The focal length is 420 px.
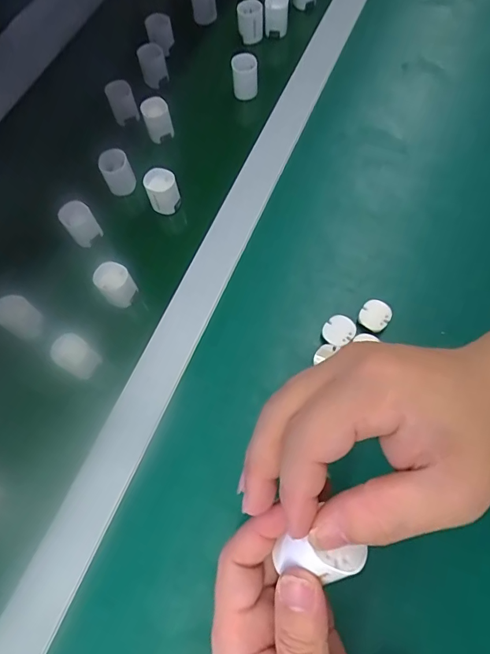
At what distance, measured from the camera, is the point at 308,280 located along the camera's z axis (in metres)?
0.388

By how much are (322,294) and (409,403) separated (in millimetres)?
230

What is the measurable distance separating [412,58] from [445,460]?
0.489m

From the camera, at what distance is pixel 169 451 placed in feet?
1.117

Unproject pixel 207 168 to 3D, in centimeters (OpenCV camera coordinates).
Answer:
(-4.6, -19.2, 51.0)

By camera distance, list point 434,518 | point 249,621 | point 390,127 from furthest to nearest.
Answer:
point 390,127
point 249,621
point 434,518

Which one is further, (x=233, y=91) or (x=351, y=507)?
(x=233, y=91)

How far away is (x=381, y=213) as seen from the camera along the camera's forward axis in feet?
1.354

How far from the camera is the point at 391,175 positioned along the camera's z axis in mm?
425

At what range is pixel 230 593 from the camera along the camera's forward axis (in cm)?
19.3

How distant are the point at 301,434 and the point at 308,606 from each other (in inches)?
3.03

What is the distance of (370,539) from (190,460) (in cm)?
19.7

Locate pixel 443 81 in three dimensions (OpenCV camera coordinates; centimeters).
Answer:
(22.9, -28.3, 48.6)

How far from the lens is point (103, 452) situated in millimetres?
490

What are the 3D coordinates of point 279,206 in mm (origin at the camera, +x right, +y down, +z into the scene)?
(35, -124, 434)

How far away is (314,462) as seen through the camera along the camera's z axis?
0.535 ft

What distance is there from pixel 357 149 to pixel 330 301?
0.179m

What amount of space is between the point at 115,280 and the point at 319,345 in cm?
18.8

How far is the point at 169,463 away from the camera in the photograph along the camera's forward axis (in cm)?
33.8

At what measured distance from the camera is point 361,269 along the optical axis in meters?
0.389

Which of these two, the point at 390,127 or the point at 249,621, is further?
the point at 390,127

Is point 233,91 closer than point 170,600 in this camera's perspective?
No

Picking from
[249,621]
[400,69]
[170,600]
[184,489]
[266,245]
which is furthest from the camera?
[400,69]
